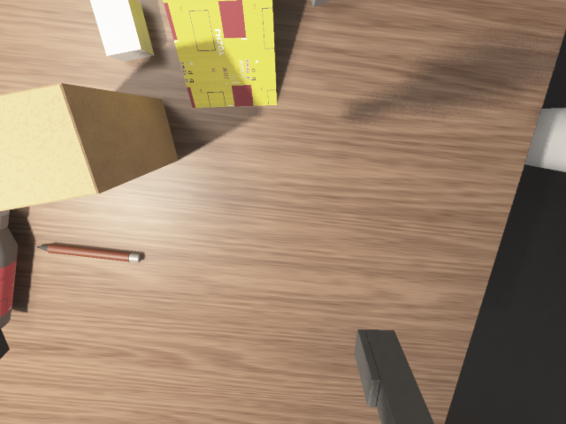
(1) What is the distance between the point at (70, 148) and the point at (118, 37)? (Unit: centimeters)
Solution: 13.4
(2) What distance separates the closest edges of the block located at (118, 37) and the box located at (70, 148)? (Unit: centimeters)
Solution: 3.5
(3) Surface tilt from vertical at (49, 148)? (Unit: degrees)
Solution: 90
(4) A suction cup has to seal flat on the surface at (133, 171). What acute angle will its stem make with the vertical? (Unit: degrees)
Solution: 90
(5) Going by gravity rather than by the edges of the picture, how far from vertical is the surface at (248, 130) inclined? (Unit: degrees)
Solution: 90
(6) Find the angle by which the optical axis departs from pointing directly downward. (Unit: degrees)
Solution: 16
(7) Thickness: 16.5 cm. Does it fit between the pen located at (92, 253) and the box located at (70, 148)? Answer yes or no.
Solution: no
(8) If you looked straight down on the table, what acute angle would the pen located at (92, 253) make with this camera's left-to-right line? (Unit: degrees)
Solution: 7
